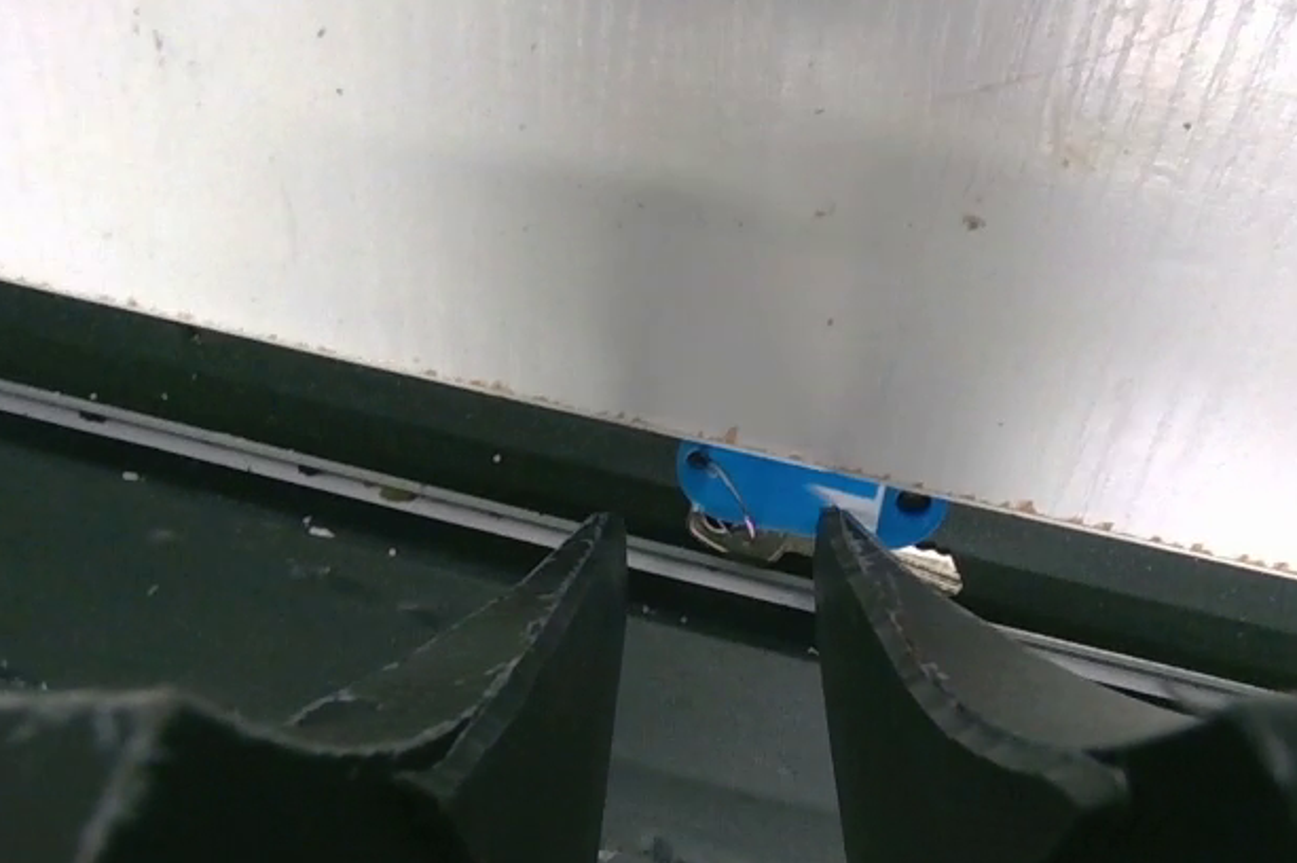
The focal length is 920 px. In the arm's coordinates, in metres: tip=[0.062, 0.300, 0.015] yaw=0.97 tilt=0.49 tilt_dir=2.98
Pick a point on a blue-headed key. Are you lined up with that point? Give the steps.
Blue-headed key: at (805, 502)
Spot straight below the gripper: (725, 513)
Gap right in the picture ≈ 0.013 m
Gap up in the picture ≈ 0.004 m
Picture right, in the arm's axes = (cos(yaw), sin(yaw)) = (cos(0.97), sin(0.97)) = (0.565, 0.825)
Picture up, in the arm's axes = (-sin(yaw), cos(yaw)) = (-0.825, 0.565)
Move = gap right * picture right + gap up * picture up = 0.013 * (0.565, 0.825) + 0.004 * (-0.825, 0.565) = (0.004, 0.013) m
Target = tip + move = (0.062, 0.300) + (0.004, 0.013) = (0.066, 0.313) m
Distance to move = sqrt(0.004^2 + 0.013^2) = 0.014 m
Lined up (within 0.02 m)? 0.014 < 0.02, so yes
